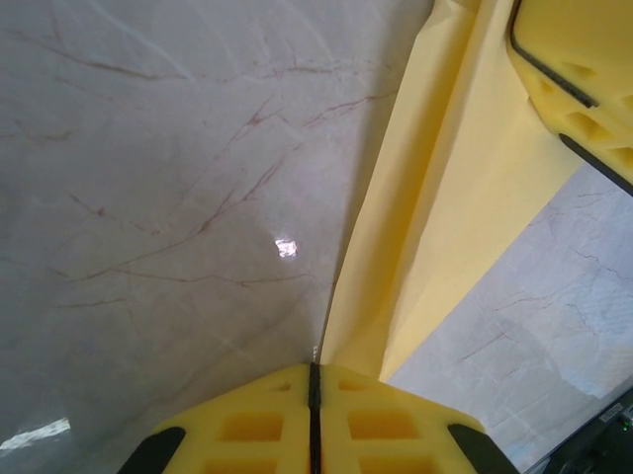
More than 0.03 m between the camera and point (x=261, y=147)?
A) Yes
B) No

A

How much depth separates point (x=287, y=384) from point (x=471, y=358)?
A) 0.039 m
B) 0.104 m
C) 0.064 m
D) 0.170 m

C

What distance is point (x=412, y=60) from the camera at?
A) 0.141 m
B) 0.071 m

B

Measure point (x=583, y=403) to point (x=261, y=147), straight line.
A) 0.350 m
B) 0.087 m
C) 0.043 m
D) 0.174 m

A

